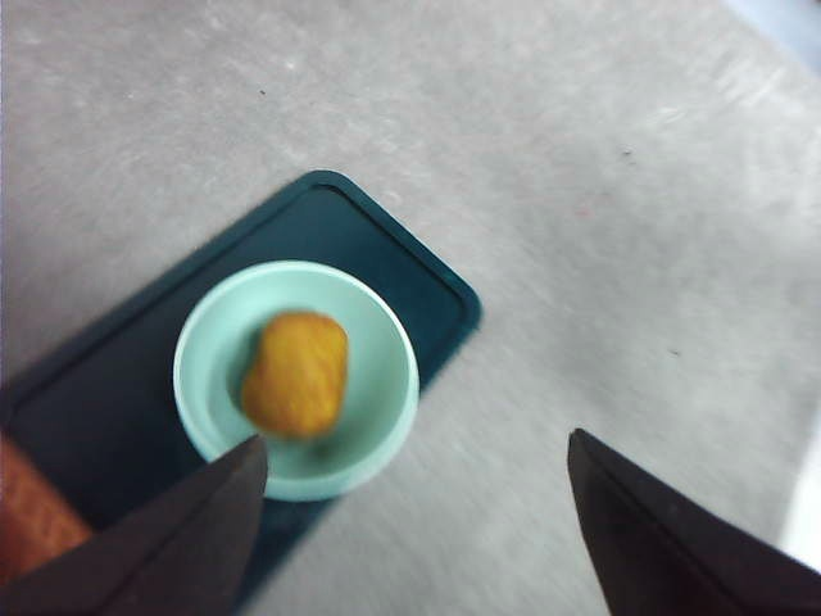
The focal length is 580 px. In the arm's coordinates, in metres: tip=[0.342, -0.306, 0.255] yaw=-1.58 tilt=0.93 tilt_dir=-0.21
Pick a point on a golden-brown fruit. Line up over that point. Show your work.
Golden-brown fruit: at (295, 379)
Going straight down, the gripper lands at: (316, 578)
Offset right in the image ≈ -0.024 m
Offset up in the image ≈ 0.088 m
Image right, in the arm's axes = (cos(yaw), sin(yaw)) = (cos(-1.58), sin(-1.58)) = (-0.009, -1.000)
Image up, in the arm's axes = (-sin(yaw), cos(yaw)) = (1.000, -0.009)
Move = offset right × image right + offset up × image up = -0.024 × (-0.009, -1.000) + 0.088 × (1.000, -0.009) = (0.088, 0.023) m
New position = tip + move = (0.342, -0.306) + (0.088, 0.023) = (0.430, -0.283) m
Distance to move = √(0.088² + 0.023²) = 0.091 m
Lined up before moving (within 0.02 m)? 0.091 ≥ 0.02, so no
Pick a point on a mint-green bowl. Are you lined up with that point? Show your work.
Mint-green bowl: at (366, 435)
Going straight down, the gripper lands at: (316, 578)
Offset right in the image ≈ 0.017 m
Offset up in the image ≈ 0.066 m
Image right, in the arm's axes = (cos(yaw), sin(yaw)) = (cos(-1.58), sin(-1.58)) = (-0.009, -1.000)
Image up, in the arm's axes = (-sin(yaw), cos(yaw)) = (1.000, -0.009)
Move = offset right × image right + offset up × image up = 0.017 × (-0.009, -1.000) + 0.066 × (1.000, -0.009) = (0.066, -0.018) m
New position = tip + move = (0.342, -0.306) + (0.066, -0.018) = (0.408, -0.324) m
Distance to move = √(0.066² + (-0.018)²) = 0.068 m
Lined up (within 0.02 m)? 0.068 ≥ 0.02, so no
